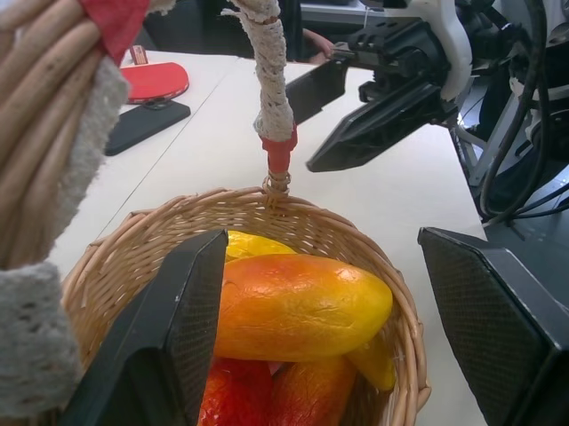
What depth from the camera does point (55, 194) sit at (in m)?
0.064

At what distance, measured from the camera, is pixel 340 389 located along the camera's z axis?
0.186m

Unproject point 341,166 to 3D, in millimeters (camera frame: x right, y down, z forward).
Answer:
(29, -24, 178)

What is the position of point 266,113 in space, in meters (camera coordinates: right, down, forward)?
(-0.009, -0.047, 0.164)

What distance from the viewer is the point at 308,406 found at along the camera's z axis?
6.89 inches

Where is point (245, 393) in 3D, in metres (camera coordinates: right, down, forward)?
(-0.019, 0.089, 0.172)

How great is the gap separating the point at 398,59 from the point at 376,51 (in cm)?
1.4

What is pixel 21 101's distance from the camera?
0.060 m

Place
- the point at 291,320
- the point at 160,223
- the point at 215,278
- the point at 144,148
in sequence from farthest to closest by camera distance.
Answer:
the point at 144,148, the point at 160,223, the point at 291,320, the point at 215,278

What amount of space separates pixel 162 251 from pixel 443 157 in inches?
15.26

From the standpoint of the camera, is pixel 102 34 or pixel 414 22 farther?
pixel 414 22

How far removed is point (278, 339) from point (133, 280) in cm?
11.4

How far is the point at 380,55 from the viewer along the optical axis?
0.588ft

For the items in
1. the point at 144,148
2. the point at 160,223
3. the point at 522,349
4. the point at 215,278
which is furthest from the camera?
the point at 144,148

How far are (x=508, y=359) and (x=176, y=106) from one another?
1.876ft

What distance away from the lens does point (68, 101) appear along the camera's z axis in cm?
6.5

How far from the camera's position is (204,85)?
637 millimetres

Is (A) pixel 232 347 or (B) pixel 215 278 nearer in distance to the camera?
(B) pixel 215 278

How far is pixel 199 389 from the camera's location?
0.238 ft

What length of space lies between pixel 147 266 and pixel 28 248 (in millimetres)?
179

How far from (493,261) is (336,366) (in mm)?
140

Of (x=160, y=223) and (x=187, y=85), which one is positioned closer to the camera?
(x=160, y=223)

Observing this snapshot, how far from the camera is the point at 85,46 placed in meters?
0.067
